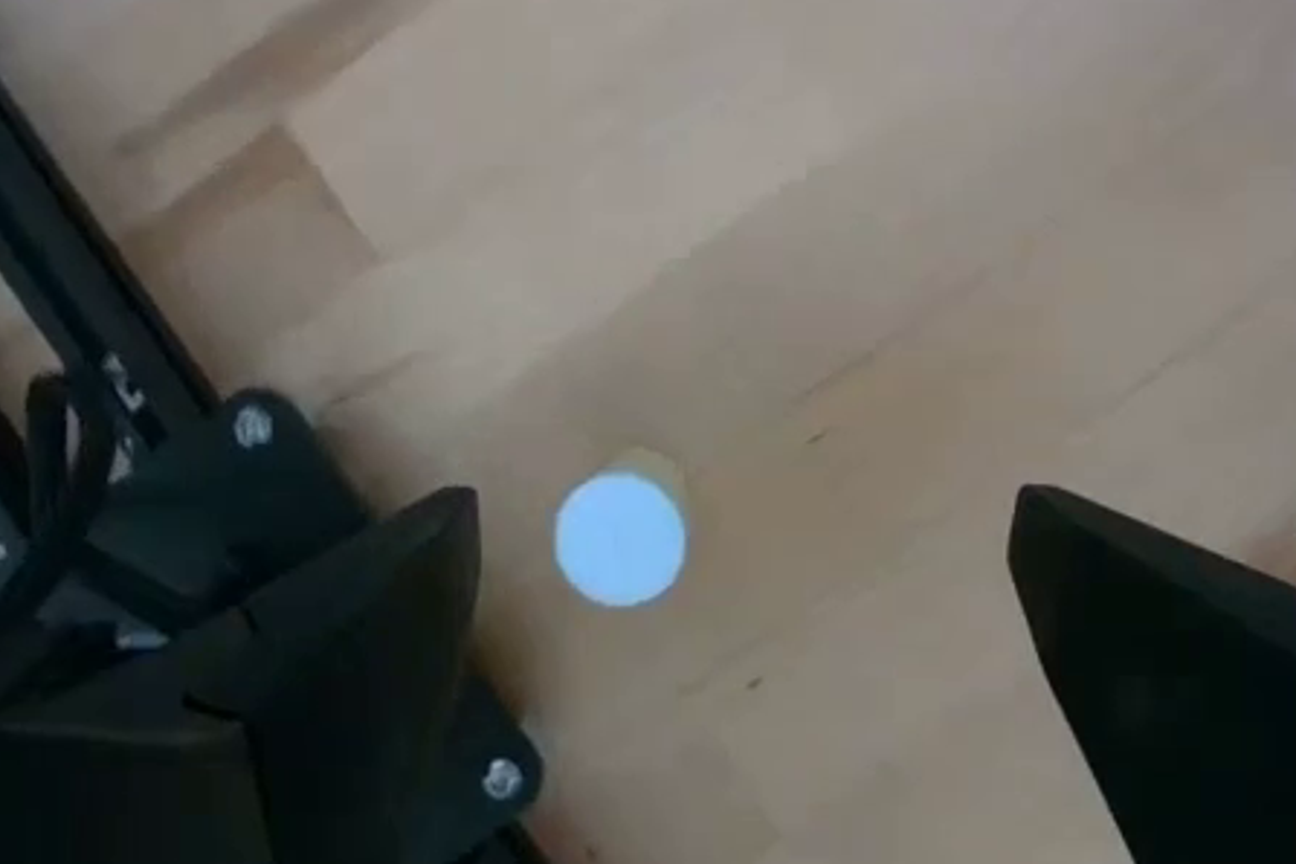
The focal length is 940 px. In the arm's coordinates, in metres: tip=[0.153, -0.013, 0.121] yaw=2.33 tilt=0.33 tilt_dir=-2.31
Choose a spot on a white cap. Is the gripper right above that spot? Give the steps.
White cap: at (621, 526)
Going straight down, the gripper lands at: (705, 436)
Gap right in the image ≈ -0.019 m
Gap up in the image ≈ -0.013 m
Image right, in the arm's axes = (cos(yaw), sin(yaw)) = (cos(2.33), sin(2.33)) = (-0.688, 0.725)
Image up, in the arm's axes = (-sin(yaw), cos(yaw)) = (-0.725, -0.688)
Move = gap right × image right + gap up × image up = -0.019 × (-0.688, 0.725) + (-0.013) × (-0.725, -0.688) = (0.022, -0.005) m
Target = tip + move = (0.153, -0.013) + (0.022, -0.005) = (0.175, -0.018) m
Length of the move = √(0.022² + (-0.005)²) = 0.023 m
Lined up (within 0.02 m)? 0.023 ≥ 0.02, so no
